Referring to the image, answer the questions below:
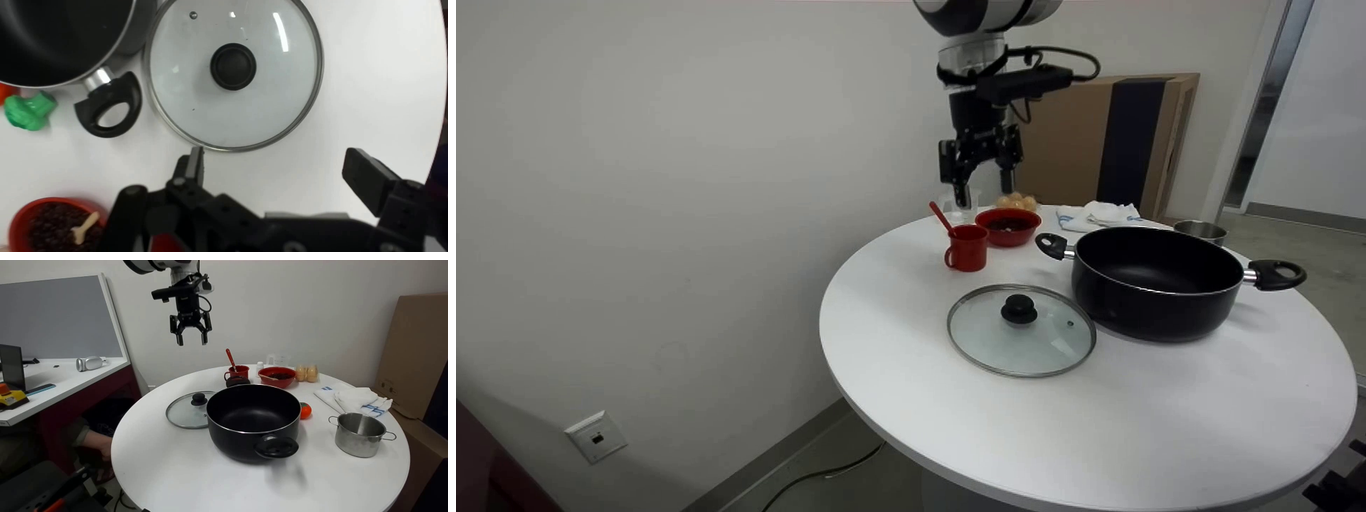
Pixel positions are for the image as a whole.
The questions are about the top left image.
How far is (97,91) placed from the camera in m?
0.275

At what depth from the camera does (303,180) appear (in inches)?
15.53

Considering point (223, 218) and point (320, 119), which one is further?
point (320, 119)

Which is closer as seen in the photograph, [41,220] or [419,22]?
[419,22]

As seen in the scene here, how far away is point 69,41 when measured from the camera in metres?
0.362

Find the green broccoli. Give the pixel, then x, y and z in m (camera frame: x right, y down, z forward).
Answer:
(27, 111), at (-0.266, -0.020, 0.347)

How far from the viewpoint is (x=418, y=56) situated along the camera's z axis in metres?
0.347

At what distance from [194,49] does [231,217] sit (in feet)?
1.012

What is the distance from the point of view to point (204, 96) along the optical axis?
374 mm

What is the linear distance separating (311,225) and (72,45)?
39.5 centimetres

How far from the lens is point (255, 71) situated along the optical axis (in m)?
0.319

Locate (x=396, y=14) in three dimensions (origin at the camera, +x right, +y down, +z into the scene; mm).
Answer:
(225, -147, 337)

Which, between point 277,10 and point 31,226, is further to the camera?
point 31,226

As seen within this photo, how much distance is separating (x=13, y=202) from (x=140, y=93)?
13.43 inches

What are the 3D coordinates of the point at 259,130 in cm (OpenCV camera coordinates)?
(5.1, 0.7, 38.0)

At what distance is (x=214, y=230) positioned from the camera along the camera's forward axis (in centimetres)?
9.0

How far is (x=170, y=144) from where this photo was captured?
39.1 cm

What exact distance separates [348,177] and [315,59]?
24.0 cm
